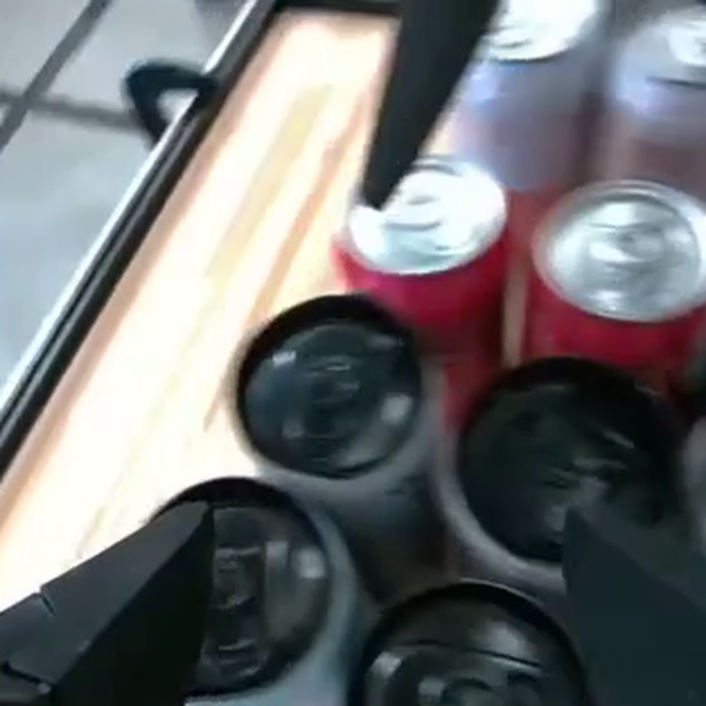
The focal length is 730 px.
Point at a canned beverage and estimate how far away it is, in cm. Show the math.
Location: (339, 386)
Edge pixels: (281, 486), (440, 399)
Size in the image = √((440 - 281)² + (486 - 399)²) = 181 px
Physical size ≈ 4.6 cm
Distance from the camera = focal length · physical size / size in the image = 730 · 4.6 / 181 = 18.6 cm
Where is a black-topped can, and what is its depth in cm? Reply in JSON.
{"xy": [289, 607], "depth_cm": 16.8}
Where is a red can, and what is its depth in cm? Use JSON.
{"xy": [630, 246], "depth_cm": 23.0}
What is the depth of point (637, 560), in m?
0.085
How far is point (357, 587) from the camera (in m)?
0.179
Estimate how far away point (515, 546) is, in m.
0.165
